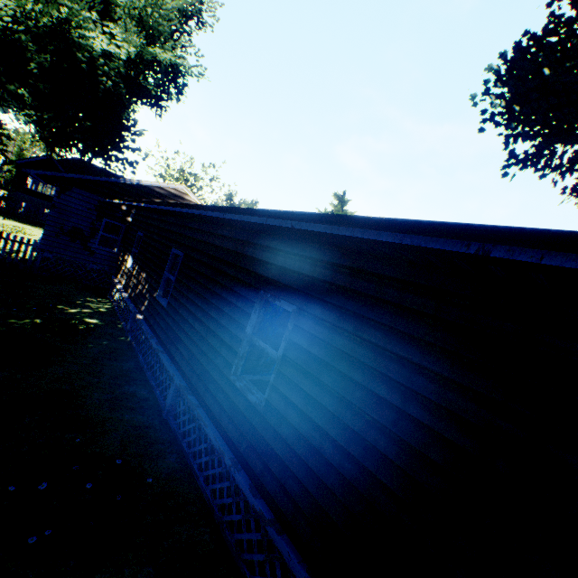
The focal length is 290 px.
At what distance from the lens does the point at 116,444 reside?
17.3ft

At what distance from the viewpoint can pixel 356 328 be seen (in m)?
3.32

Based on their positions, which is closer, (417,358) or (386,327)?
(417,358)

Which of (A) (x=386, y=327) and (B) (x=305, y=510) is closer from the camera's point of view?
(A) (x=386, y=327)

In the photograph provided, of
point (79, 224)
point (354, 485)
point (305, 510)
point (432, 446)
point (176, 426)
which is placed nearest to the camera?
point (432, 446)

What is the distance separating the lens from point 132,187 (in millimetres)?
15242

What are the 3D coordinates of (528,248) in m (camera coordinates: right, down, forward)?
(1.08, -0.18, 1.30)

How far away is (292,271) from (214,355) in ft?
7.84

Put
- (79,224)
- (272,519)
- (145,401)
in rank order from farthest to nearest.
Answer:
(79,224) > (145,401) > (272,519)

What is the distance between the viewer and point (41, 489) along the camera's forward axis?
157 inches

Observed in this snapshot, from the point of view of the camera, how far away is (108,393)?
6.68m

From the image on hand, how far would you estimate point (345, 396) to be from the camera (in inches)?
127

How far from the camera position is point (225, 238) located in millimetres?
6270

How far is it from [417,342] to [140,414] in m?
6.16

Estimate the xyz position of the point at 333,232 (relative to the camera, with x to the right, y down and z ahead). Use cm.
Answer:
(34, -43, 222)

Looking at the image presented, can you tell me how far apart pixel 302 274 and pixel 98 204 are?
14.8 m

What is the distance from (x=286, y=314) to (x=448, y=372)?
557 centimetres

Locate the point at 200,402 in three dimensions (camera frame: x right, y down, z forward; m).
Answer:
(-1.69, 2.15, 5.49)

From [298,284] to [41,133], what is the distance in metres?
30.9

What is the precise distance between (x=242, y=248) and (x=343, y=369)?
3261 mm

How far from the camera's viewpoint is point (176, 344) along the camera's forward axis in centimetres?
689

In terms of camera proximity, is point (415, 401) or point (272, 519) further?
point (272, 519)

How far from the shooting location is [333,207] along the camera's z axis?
94.1ft
